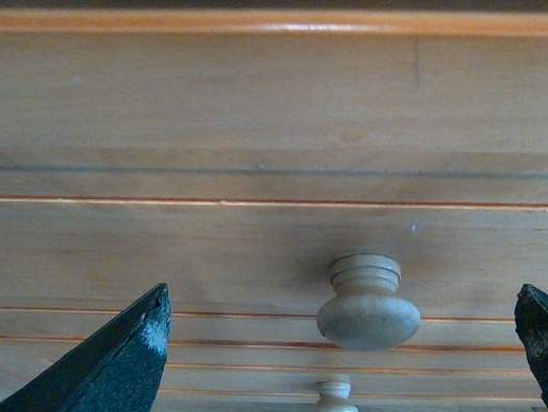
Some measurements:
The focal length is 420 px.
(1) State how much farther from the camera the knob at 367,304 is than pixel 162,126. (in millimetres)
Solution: 24 mm.
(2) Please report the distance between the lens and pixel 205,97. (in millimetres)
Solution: 64 mm.
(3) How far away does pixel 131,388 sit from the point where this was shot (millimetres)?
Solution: 84 mm.
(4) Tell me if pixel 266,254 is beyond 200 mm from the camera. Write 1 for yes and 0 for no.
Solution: 0
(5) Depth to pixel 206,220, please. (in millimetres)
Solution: 94 mm.
